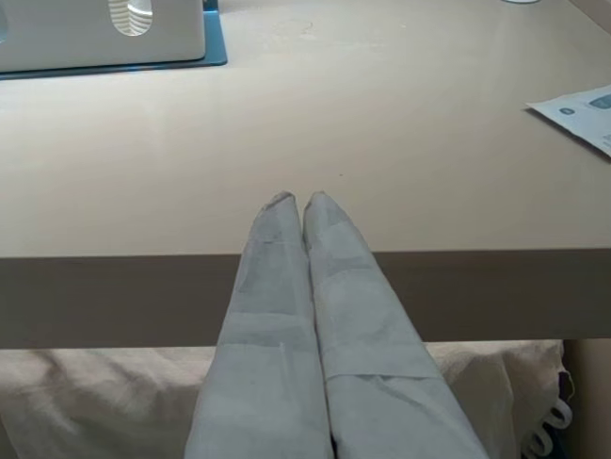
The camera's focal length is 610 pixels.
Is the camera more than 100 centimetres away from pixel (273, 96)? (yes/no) no
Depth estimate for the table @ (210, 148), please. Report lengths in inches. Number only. 20.0
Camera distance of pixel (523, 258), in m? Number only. 0.430
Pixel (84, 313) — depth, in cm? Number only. 42.9
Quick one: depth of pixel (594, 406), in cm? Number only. 75.0
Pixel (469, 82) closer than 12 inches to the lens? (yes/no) no
